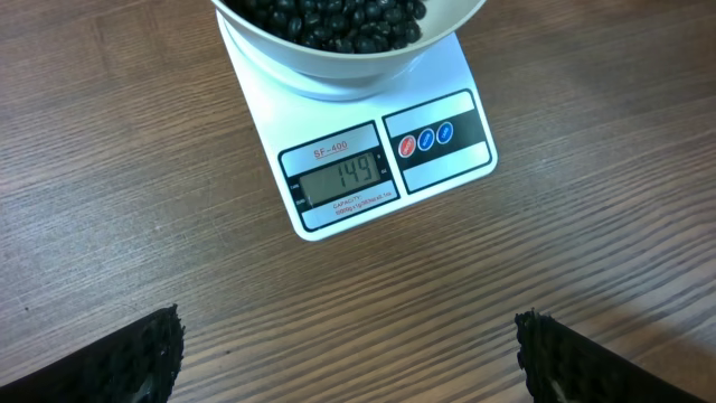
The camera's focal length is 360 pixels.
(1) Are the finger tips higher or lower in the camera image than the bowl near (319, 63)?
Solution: Lower
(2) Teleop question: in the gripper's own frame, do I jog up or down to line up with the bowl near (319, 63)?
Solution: Up
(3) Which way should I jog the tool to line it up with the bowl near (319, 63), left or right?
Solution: Left
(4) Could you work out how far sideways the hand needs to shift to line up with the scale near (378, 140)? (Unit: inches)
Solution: Right 0.5 in
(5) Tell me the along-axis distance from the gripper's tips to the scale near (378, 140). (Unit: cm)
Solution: 16.5 cm
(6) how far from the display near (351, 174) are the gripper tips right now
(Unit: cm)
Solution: 15.4 cm
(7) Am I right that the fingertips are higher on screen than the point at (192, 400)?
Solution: Yes
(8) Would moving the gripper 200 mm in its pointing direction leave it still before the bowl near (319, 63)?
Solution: No
